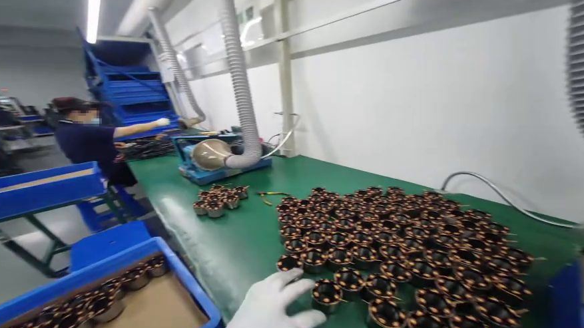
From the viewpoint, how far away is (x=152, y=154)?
1388 millimetres

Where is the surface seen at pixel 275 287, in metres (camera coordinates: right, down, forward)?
(-0.024, 0.244, 0.300)

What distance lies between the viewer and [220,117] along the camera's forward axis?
6.001ft

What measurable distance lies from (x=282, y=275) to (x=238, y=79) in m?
0.880

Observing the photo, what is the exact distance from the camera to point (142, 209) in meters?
1.859

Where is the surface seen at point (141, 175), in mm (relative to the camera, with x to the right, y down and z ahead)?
(-788, 82, 1075)

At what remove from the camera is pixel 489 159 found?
94.7cm

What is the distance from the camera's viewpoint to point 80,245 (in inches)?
36.44

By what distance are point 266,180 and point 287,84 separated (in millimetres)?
629

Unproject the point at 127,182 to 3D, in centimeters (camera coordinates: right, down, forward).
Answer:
(-156.6, 23.3, 194.8)

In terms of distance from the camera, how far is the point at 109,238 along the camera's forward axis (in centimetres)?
93.4

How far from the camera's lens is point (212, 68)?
1.582m

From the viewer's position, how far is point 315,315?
0.905 feet

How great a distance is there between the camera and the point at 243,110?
85.3cm

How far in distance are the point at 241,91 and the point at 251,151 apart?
1.077 feet
